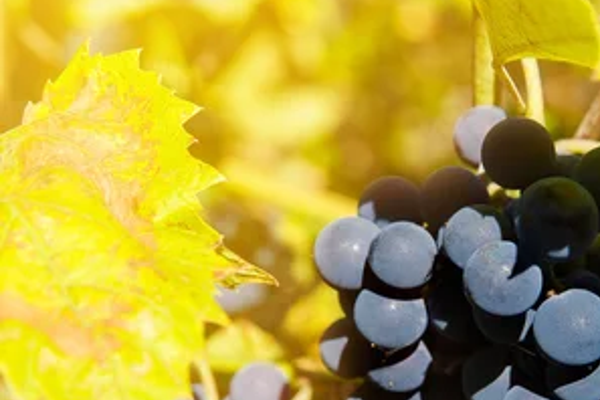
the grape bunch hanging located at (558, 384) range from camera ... 0.342 meters.
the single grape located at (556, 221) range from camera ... 0.335 meters.
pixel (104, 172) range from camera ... 0.349 meters.
